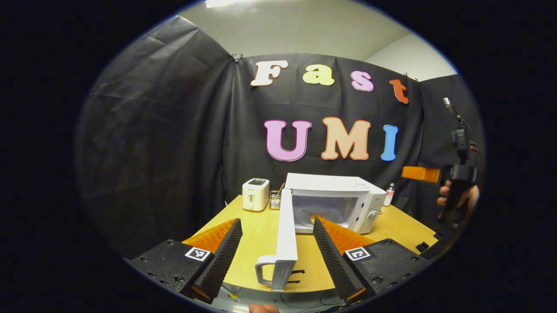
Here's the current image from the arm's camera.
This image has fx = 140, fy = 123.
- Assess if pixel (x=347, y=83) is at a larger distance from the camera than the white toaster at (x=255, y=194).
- Yep
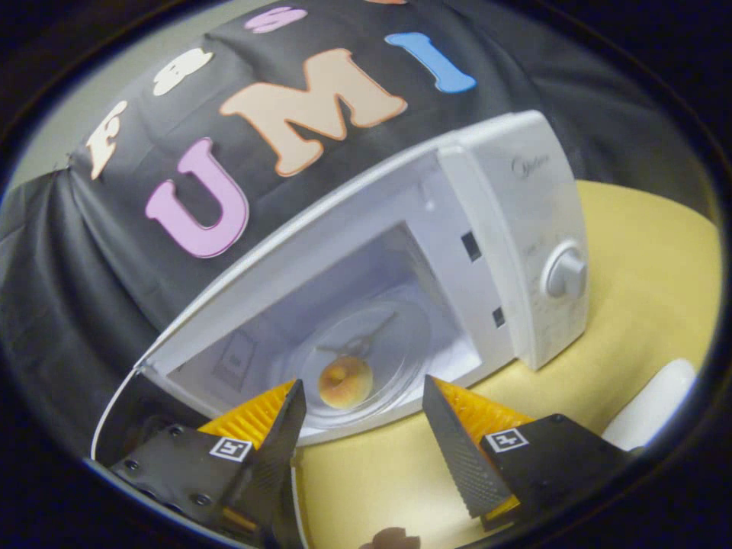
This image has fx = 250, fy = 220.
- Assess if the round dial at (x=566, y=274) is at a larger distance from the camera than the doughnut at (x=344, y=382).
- Nope
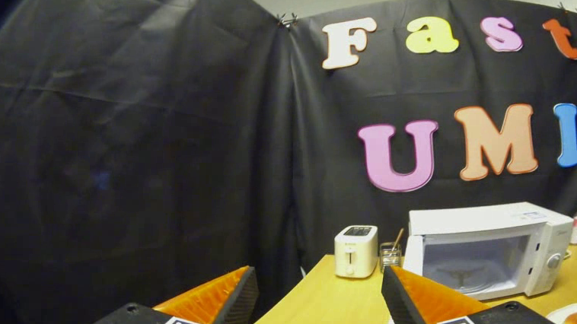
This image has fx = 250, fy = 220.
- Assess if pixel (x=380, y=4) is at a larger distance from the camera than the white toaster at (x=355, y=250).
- Yep
